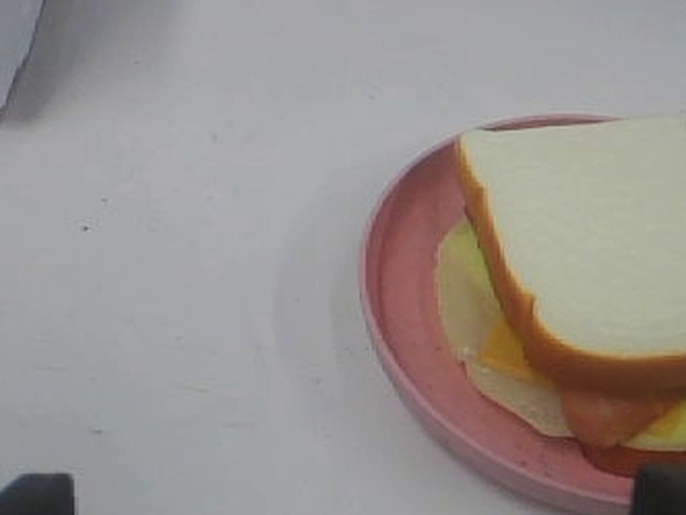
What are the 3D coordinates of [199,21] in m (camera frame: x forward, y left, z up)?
(0.590, 0.081, 0.133)

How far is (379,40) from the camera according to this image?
22.99 inches

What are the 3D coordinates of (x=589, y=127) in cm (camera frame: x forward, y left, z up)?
(45.6, -10.8, 5.7)

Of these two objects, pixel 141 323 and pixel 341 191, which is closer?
pixel 141 323

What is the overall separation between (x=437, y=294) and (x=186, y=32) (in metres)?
0.238

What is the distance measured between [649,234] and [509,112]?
0.152m

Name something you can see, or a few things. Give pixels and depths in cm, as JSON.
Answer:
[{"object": "sandwich", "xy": [614, 243], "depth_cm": 41.0}, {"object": "plate", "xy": [403, 348], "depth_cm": 42.6}]

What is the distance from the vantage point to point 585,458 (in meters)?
0.403

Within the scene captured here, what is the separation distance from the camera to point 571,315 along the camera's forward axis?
1.264 feet

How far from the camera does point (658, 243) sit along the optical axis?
412 mm

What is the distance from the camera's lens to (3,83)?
0.502m

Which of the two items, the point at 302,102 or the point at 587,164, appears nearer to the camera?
the point at 587,164

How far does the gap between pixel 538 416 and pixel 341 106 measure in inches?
8.53

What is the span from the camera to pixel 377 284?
0.439m

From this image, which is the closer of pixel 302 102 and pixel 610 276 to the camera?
pixel 610 276

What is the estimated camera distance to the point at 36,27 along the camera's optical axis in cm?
58.1

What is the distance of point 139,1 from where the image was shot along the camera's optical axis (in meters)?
0.602

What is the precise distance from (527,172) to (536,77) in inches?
5.78
